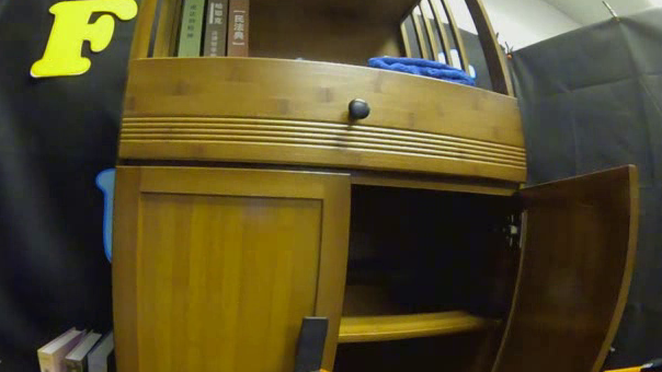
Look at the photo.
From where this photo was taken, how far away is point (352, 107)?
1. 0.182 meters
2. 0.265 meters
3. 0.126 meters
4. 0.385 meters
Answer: 4.
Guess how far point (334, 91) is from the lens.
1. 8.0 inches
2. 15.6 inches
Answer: 2.
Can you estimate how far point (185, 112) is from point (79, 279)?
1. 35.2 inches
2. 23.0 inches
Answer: 2.
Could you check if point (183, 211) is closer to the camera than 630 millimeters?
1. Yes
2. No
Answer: 1.
